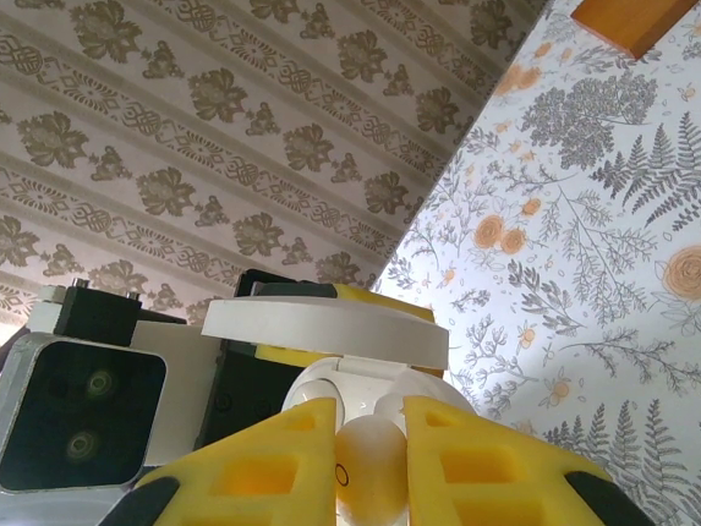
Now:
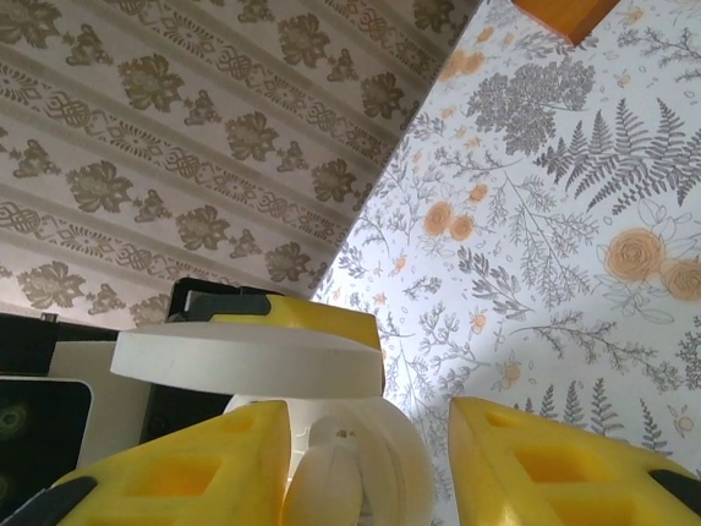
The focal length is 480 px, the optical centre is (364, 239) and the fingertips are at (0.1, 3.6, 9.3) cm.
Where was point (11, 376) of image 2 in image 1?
[101, 343]
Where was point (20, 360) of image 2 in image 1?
[108, 331]
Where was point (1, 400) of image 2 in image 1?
[92, 365]
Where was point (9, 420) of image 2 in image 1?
[97, 383]
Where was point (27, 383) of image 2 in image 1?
[114, 351]
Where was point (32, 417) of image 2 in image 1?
[116, 383]
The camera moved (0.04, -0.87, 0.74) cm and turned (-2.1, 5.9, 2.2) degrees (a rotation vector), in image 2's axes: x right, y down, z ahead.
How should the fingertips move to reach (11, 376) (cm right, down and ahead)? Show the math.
Same point in image 1: (101, 343)
Lens distortion: small
Corrected for the turn = (101, 343) rotated by (2.1, -5.9, -2.2) degrees = (39, 342)
Parallax in y = 342 − 376 = -34 px
Pixels from centre = 342 − 239 = 103 px
Depth = (focal length × move down − pixels from centre × move ahead) / parallax = (480 × (-0.87) − 103 × 0.74) / (-34) = (-417.6 − 76.22) / (-34) = -493.82 / (-34) = 14.5 cm
Right of the camera = (x − centre x) × depth / focal length = (11 − 364) × 14.5 / 480 = -10.7 cm
Down from the camera = (y − centre y) × depth / focal length = (376 − 239) × 14.5 / 480 = 4.1 cm
From the fingertips = (right, down, depth) − fingertips = (-10.7, 4.1, 14.5) − (0.1, 3.6, 9.3) = (-10.8, 0.5, 5.2) cm
Between the fingers? no
